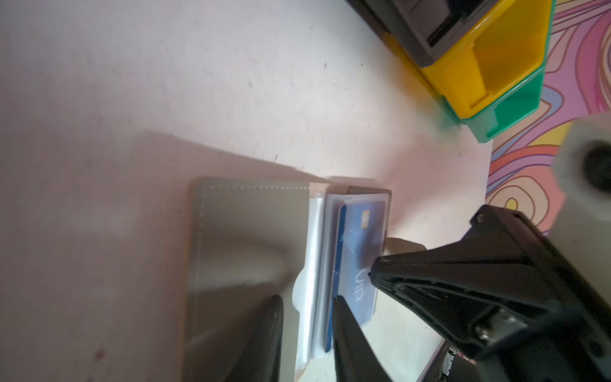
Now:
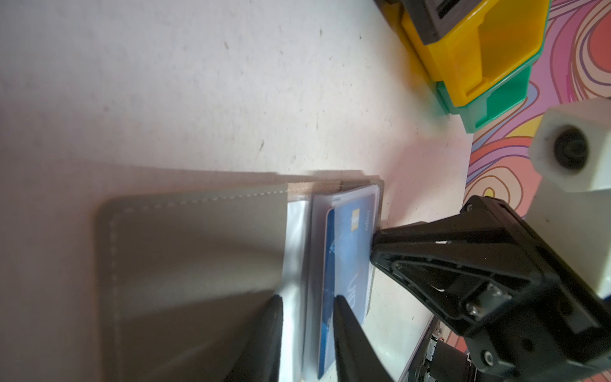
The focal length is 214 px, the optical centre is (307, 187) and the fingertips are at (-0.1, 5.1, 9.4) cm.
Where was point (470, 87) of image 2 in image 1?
[473, 100]
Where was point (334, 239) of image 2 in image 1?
[345, 231]
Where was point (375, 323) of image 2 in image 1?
[382, 325]
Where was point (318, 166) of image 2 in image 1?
[325, 173]
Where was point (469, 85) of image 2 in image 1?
[473, 98]
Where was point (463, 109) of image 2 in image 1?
[470, 120]
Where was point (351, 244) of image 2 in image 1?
[360, 239]
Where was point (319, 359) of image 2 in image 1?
[326, 344]
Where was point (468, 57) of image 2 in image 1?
[466, 74]
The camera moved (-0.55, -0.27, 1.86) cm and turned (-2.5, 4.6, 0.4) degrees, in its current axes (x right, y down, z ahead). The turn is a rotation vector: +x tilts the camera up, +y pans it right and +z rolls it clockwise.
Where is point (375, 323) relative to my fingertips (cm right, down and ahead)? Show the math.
Match in image 1: (382, 325)
Lens distortion: small
With the camera's turn undone = (382, 325) rotated by (2.5, -4.6, -0.4) degrees = (362, 309)
Disparity in y = 309 - 323 = -14 px
Pixels from centre = 309 - 187 = 122 px
Depth = (focal length × move down - pixels from centre × move ahead) / disparity = (214 × (-0.27) - 122 × 1.86) / (-14) = (-57.78 - 226.92) / (-14) = -284.7 / (-14) = 20.3 cm
Right of the camera ≈ 6.5 cm
Down from the camera ≈ 12.0 cm
Offset = (right, down, depth) - fingertips = (6.5, 12.0, 20.3) - (-0.1, 5.1, 9.4) = (6.6, 6.9, 10.9) cm
Between the fingers? no
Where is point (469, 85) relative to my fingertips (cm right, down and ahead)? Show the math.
Match in image 1: (473, 98)
Lens distortion: small
With the camera's turn undone = (473, 98) rotated by (2.5, -4.6, -0.4) degrees = (449, 91)
Disparity in x = 449 - 469 = -20 px
Pixels from centre = 449 - 307 = 142 px
Depth = (focal length × move right - pixels from centre × move ahead) / disparity = (214 × (-0.55) - 142 × 1.86) / (-20) = (-117.7 - 264.12) / (-20) = -381.82 / (-20) = 19.1 cm
Right of the camera ≈ 14.6 cm
Down from the camera ≈ -8.6 cm
Offset = (right, down, depth) - fingertips = (14.6, -8.6, 19.1) - (-0.1, 5.1, 9.4) = (14.7, -13.7, 9.7) cm
Between the fingers? no
